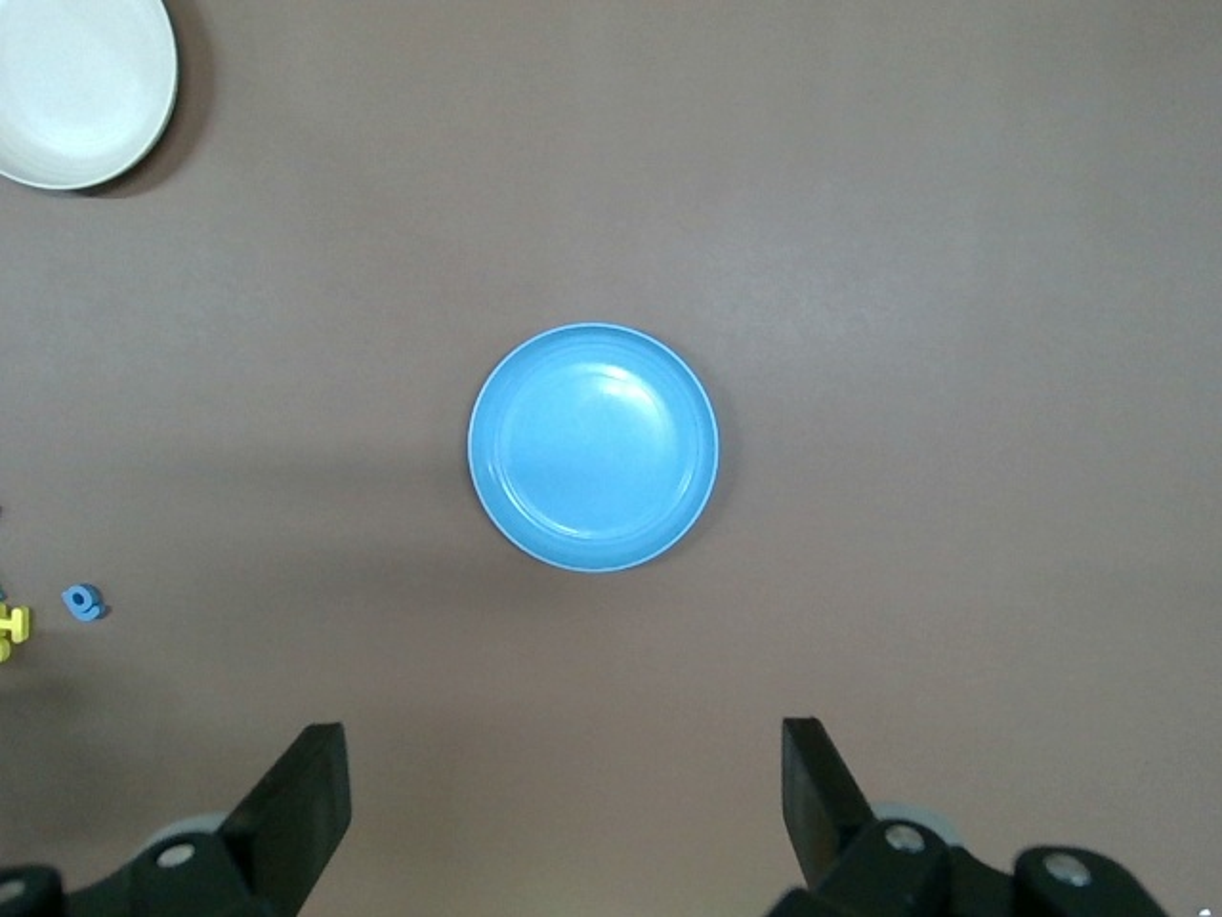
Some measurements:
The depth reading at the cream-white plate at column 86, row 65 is 58 centimetres.
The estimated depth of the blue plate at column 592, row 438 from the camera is 60 centimetres.
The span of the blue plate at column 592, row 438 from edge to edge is 20 centimetres.
